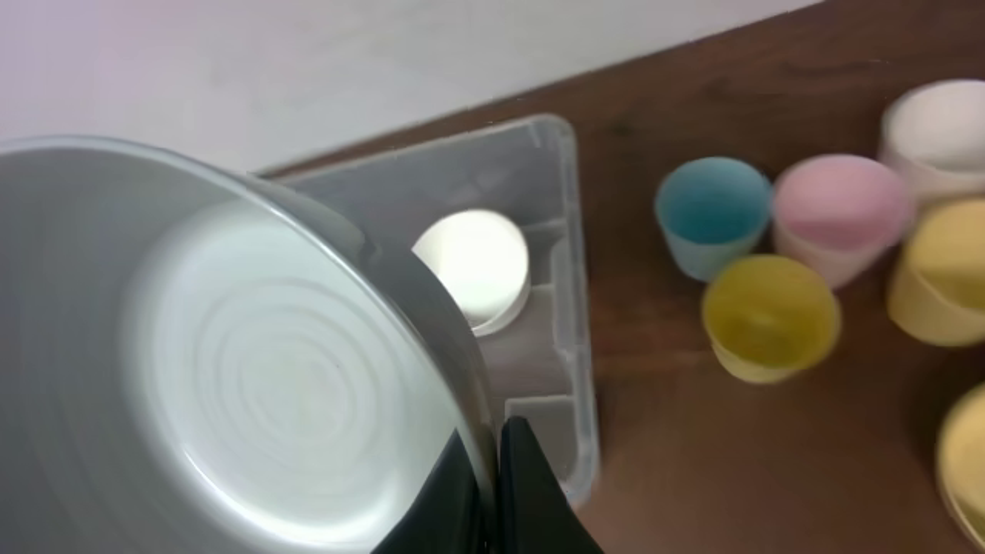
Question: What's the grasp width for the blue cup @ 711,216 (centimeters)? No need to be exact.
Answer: Around 8cm, I'd say.

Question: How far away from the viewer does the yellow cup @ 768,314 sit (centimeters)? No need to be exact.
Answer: 36cm, roughly.

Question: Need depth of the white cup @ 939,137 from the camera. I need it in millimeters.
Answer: It's roughly 338mm from the lens.

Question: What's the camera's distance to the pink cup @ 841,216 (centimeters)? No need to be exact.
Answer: It's roughly 35cm from the lens.

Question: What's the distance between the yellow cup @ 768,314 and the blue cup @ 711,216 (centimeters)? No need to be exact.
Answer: Roughly 8cm in a straight line.

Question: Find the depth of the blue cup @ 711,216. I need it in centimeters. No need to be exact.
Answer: I'd estimate 38cm.

